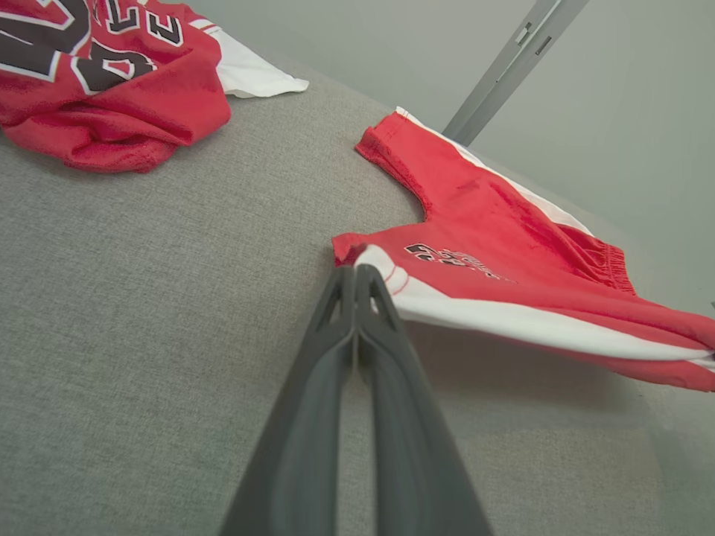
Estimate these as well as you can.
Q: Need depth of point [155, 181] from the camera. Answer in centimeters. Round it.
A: 22
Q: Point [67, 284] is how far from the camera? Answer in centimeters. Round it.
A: 17
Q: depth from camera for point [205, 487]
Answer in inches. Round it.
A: 6
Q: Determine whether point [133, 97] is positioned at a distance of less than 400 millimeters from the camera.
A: yes
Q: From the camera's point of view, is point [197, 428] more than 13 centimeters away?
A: yes
